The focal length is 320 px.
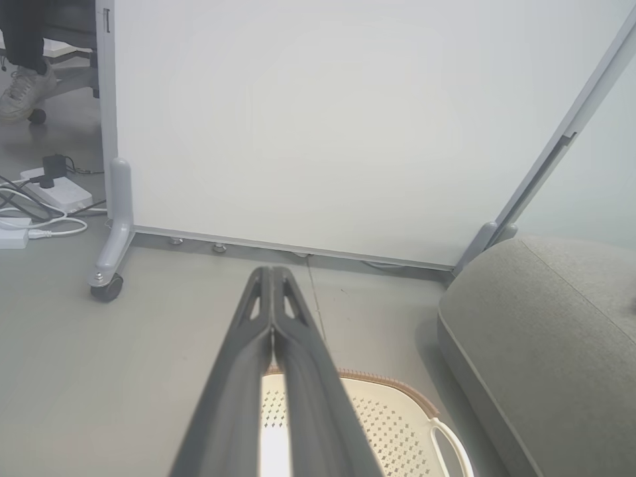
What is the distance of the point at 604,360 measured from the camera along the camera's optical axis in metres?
0.45

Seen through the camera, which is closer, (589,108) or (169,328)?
(169,328)

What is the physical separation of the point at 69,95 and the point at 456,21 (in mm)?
1857

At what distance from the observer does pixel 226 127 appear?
655 millimetres

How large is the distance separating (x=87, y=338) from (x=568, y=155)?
1.18 m

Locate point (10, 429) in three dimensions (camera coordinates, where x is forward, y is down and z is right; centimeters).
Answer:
(39.4, 28.1, -44.9)

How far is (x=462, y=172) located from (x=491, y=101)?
16.5cm

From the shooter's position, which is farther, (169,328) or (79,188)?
(79,188)

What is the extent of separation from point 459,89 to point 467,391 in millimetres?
615

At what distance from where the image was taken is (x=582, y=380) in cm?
45.8

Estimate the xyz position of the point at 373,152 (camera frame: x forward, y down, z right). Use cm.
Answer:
(75.8, -19.5, 12.4)

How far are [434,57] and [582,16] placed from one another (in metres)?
0.31

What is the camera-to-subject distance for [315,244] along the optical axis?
881 millimetres

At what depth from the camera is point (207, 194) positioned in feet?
2.40

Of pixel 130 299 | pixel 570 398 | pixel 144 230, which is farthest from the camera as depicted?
pixel 144 230

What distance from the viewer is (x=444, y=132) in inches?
30.29

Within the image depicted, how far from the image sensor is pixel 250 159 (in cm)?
70.6

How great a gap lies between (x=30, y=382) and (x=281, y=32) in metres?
0.74

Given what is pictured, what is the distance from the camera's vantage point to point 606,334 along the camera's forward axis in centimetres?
46.0

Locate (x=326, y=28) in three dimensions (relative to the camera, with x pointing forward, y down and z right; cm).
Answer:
(59.7, -38.0, 1.5)

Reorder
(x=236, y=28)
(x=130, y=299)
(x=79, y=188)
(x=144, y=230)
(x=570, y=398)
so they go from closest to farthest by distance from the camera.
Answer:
1. (x=570, y=398)
2. (x=236, y=28)
3. (x=130, y=299)
4. (x=144, y=230)
5. (x=79, y=188)

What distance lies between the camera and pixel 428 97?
0.71m
